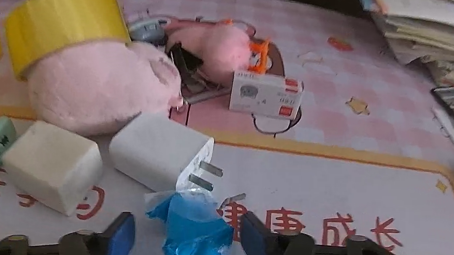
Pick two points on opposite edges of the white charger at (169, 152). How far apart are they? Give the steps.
Actual span ~ 6.5 cm
Endpoints: (108, 151), (212, 154)
Span in pixels = sqrt((212 - 108)**2 + (154 - 151)**2) = 104 px
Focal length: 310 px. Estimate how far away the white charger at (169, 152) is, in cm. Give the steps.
Depth = focal length * actual span / span in pixels = 310 * 6.5 / 104 = 19.4 cm
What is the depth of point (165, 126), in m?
0.197
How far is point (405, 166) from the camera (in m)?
0.215
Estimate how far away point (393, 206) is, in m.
0.188
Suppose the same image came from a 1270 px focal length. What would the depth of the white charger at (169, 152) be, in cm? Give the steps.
Depth = focal length * actual span / span in pixels = 1270 * 6.5 / 104 = 79.4 cm
